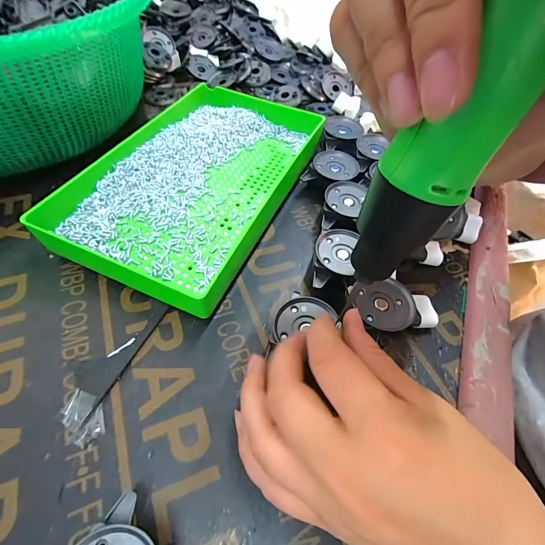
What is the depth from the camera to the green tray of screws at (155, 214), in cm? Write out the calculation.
Edges: (228, 89), (110, 278)
Physical size across the view ≈ 20.8 cm
Apparent size = √((228 - 110)² + (278 - 89)²) = 223 px
Focal length ≈ 310 px
Depth = focal length · physical size / apparent size = 310 · 20.8 / 223 = 28.9 cm
